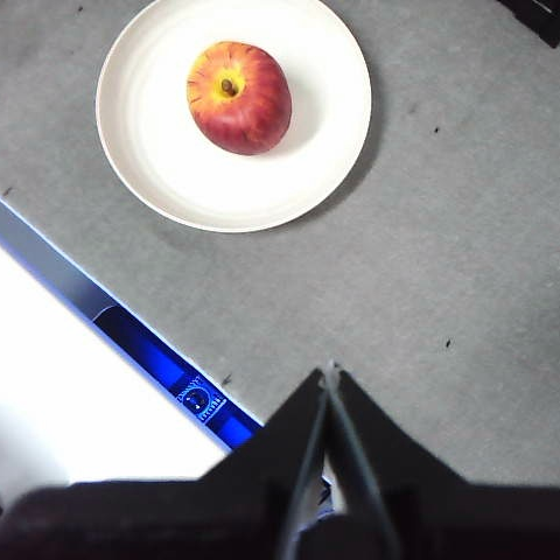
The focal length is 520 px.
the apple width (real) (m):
0.07
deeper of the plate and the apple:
plate
